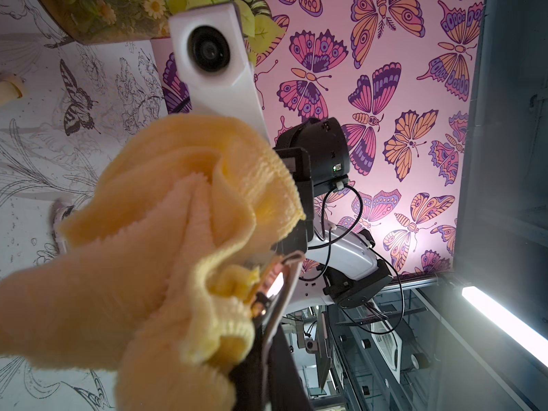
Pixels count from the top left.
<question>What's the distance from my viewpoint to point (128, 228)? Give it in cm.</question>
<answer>6.5 cm</answer>
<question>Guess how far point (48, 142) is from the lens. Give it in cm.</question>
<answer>23.8 cm</answer>
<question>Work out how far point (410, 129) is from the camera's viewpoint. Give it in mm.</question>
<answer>738 mm</answer>
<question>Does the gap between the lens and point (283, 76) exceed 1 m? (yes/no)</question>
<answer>no</answer>
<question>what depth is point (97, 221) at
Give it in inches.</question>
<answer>2.8 in</answer>
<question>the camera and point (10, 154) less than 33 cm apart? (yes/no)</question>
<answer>yes</answer>
